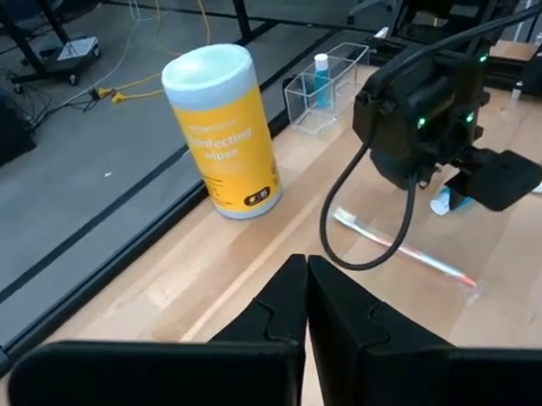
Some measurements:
If both were the same real size, which would look smaller in the photo: the yellow canister or the small blue bottle at (320, 58)? Answer: the small blue bottle
Would pushing the small blue bottle at (320, 58) to the left, as seen from the camera, move it toward the yellow canister? Answer: yes
If a photographer sorted just the yellow canister and the small blue bottle at (320, 58) into near and far layers, would the yellow canister go in the background or the foreground? Answer: the foreground
Suppose a robot labels objects in order along a horizontal pass, and the small blue bottle at (320, 58) gets a later label than the yellow canister. Did it start at the right or left? Answer: left
